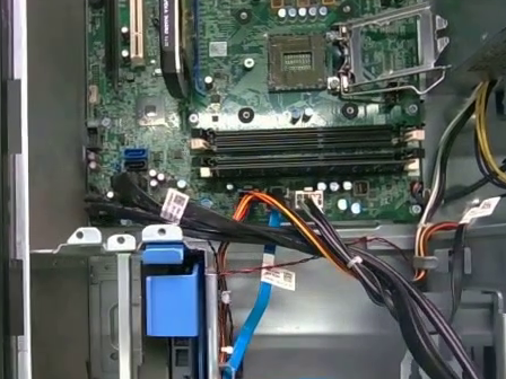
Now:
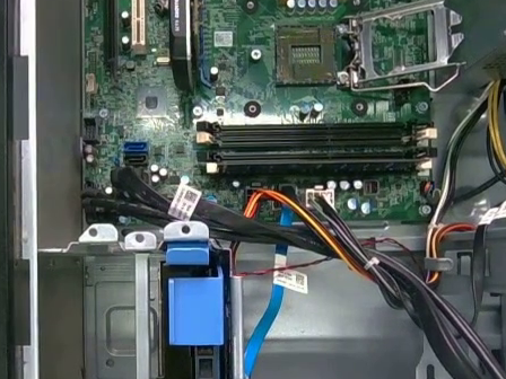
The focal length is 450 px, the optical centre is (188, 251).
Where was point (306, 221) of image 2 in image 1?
[293, 222]
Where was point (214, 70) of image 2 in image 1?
[208, 79]
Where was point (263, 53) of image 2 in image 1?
[256, 61]
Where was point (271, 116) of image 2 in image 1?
[264, 121]
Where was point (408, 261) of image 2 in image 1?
[399, 259]
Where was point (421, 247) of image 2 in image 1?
[411, 246]
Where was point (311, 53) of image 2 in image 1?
[302, 60]
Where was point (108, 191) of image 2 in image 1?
[110, 195]
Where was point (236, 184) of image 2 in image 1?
[230, 187]
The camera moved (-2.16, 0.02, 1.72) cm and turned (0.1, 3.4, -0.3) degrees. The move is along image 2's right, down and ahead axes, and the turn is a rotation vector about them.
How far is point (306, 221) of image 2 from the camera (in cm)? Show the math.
In image 1: (293, 222)
Lens distortion: small
With the camera's turn undone = (293, 222) rotated by (-0.1, -3.4, 0.3) degrees = (265, 224)
Shift in x = 265 - 306 = -41 px
Pixels from centre = 265 - 188 = 77 px
Depth = (focal length · move right - pixels from centre · move ahead) / shift = (450 · (-2.16) - 77 · 1.72) / (-41) = (-972 - 132.44) / (-41) = -1104.44 / (-41) = 26.9 cm
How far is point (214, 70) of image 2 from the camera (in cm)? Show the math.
In image 1: (208, 79)
Lens distortion: small
With the camera's turn undone = (208, 79) rotated by (-0.1, -3.4, 0.3) degrees = (182, 80)
Shift in x = 182 - 214 = -32 px
Pixels from centre = 182 - 188 = -6 px
Depth = (focal length · move right - pixels from centre · move ahead) / shift = (450 · (-2.16) - (-6) · 1.72) / (-32) = (-972 - (-10.32)) / (-32) = -961.68 / (-32) = 30.1 cm
